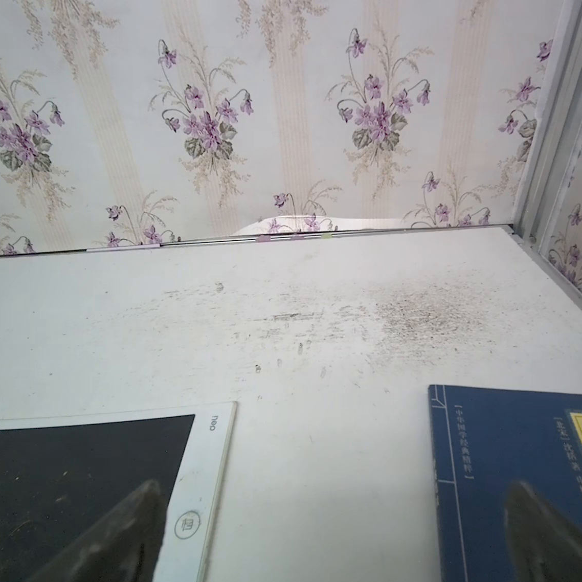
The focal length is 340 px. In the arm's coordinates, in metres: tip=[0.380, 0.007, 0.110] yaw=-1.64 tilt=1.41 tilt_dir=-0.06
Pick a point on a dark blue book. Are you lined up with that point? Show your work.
Dark blue book: at (571, 525)
Spot straight below the gripper: below the image
Gap right in the image ≈ 0.055 m
Gap up in the image ≈ -0.012 m, after correcting for the viewing angle (in raw pixels, the point is above the landing spot)
Image right, in the arm's axes = (cos(yaw), sin(yaw)) = (cos(-1.64), sin(-1.64)) = (-0.069, -0.998)
Image up, in the arm's axes = (-sin(yaw), cos(yaw)) = (0.998, -0.069)
Move = gap right × image right + gap up × image up = 0.055 × (-0.069, -0.998) + (-0.012) × (0.998, -0.069) = (-0.016, -0.054) m
Goal = tip + move = (0.380, 0.007) + (-0.016, -0.054) = (0.364, -0.047) m
Length of the move = √((-0.016)² + (-0.054)²) = 0.056 m
Lined up (within 0.02 m)? 0.056 ≥ 0.02, so no
